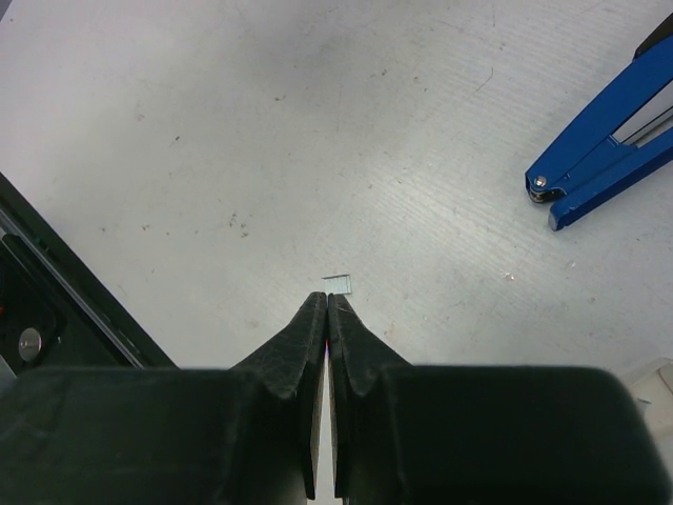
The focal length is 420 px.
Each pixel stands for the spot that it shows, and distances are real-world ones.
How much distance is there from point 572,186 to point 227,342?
0.243m

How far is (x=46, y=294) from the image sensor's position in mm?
378

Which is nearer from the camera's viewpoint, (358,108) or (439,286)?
(439,286)

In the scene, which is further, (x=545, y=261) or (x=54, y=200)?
(x=54, y=200)

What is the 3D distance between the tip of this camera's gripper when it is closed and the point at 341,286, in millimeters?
129

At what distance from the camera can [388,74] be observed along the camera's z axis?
0.945 feet

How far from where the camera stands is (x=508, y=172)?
24.9 cm

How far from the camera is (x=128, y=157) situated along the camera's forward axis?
1.220 feet

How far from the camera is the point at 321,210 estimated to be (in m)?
0.292

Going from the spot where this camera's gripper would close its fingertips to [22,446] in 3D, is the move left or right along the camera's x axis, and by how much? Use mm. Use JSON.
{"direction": "left", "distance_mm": 20}

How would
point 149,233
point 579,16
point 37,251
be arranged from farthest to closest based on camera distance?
1. point 37,251
2. point 149,233
3. point 579,16

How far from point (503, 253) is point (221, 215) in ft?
0.677

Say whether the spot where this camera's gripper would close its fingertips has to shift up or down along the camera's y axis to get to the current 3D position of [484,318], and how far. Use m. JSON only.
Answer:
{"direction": "down", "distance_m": 0.021}

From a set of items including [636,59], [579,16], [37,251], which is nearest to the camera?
[636,59]

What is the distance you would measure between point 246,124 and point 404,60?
129 millimetres

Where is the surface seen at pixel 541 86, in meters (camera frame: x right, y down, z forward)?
(0.126, -0.100, 0.249)

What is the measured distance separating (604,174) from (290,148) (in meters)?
0.201

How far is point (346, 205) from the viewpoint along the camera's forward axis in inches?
11.23

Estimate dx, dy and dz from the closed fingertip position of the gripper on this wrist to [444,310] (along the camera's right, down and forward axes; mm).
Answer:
(70, 18, 102)

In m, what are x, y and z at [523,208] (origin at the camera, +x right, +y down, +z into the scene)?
(0.111, -0.025, 0.243)

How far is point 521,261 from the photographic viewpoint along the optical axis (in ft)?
0.784

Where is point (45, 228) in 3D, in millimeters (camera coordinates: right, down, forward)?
(-284, -22, 403)

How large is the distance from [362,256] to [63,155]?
0.331 meters

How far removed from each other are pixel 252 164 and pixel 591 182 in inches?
8.87

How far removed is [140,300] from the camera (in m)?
0.343

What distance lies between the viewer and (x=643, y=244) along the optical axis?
0.218m

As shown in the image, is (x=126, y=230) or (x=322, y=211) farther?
(x=126, y=230)
